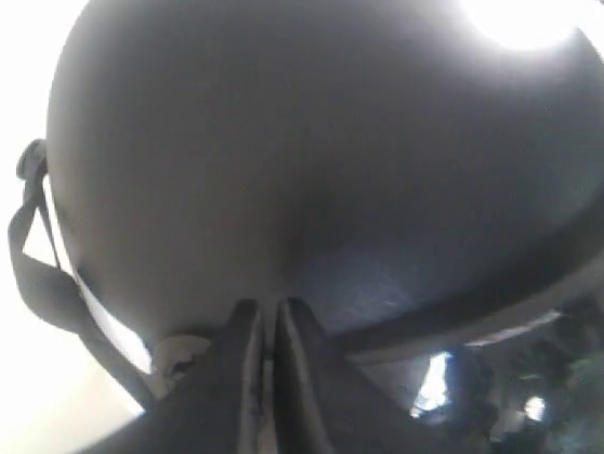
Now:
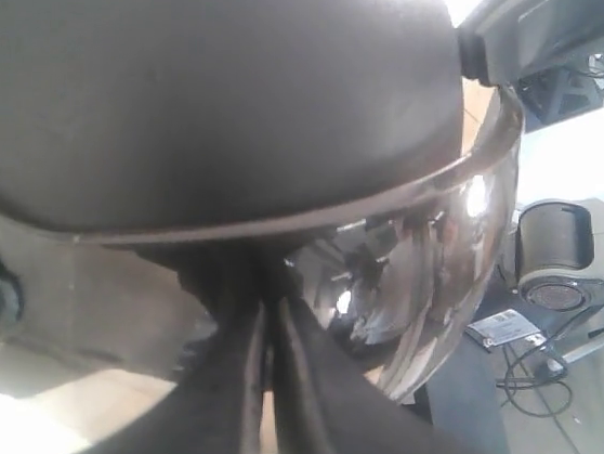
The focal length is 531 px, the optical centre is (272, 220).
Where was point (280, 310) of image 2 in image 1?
on the gripper
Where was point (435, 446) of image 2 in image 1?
on the gripper
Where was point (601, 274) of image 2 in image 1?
out of view
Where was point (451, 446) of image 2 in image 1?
on the gripper
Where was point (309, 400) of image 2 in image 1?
on the gripper
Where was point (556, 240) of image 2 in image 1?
out of view
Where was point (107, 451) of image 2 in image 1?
on the gripper
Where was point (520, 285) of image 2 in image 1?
out of view
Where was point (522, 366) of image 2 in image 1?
out of view
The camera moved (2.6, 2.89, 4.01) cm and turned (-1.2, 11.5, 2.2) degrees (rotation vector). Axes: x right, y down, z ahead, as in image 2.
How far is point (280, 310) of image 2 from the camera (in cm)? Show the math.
Same point in image 1: it moves with the camera, so can't triangulate
Depth ≈ 10.9 cm
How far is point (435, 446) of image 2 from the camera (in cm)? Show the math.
Same point in image 1: it moves with the camera, so can't triangulate
Depth ≈ 6.2 cm
